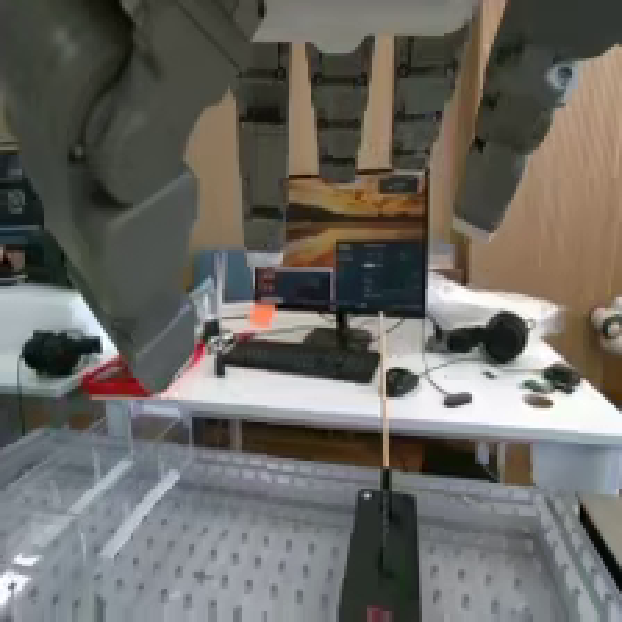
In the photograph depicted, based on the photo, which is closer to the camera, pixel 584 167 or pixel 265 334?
pixel 265 334

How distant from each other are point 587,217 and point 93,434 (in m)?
2.731

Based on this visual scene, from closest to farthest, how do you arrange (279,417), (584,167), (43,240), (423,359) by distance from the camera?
(279,417)
(423,359)
(43,240)
(584,167)

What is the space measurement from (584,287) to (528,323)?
171.0cm

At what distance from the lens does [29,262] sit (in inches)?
52.39

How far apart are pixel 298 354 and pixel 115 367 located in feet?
1.589

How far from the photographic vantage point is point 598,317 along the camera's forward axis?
2.202 meters

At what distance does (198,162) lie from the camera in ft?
9.410

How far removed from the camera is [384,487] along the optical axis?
41.3 cm

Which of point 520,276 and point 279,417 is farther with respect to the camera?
point 520,276

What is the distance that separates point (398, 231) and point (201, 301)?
0.679 m

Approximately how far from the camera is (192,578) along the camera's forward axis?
0.364 meters

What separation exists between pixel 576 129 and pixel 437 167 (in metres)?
0.811

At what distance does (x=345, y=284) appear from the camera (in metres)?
1.133

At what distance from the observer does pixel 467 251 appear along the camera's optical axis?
2.528 metres

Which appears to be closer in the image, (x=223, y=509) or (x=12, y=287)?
(x=223, y=509)

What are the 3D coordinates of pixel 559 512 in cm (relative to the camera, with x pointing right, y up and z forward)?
(27.7, -17.3, 42.7)

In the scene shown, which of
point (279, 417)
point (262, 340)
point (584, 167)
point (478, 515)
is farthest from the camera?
point (584, 167)

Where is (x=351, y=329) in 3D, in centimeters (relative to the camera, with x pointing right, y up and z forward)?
(11.8, -4.8, 124.7)

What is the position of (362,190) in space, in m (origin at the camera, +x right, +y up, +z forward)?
(0.138, 0.262, 1.110)

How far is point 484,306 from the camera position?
108.7 cm

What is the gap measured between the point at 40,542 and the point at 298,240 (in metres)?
0.889

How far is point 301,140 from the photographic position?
268.6 centimetres
